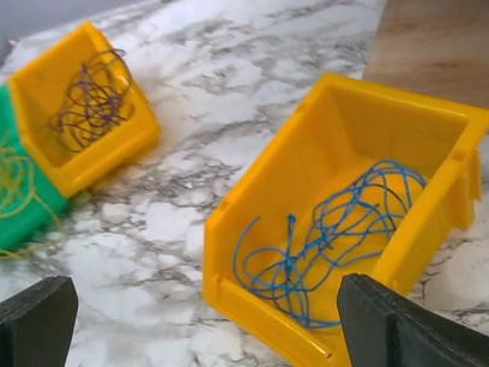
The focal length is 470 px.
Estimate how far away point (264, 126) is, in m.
0.442
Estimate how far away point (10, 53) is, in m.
0.851
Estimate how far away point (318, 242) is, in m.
0.336
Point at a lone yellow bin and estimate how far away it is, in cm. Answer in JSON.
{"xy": [390, 127], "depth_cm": 31.8}
